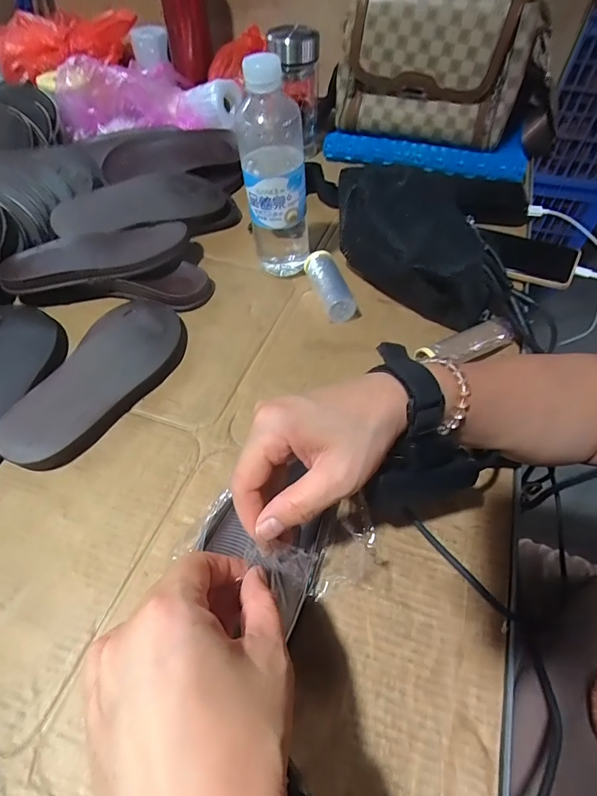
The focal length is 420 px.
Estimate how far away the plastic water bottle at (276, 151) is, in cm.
44.6
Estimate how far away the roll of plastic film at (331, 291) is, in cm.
48.4
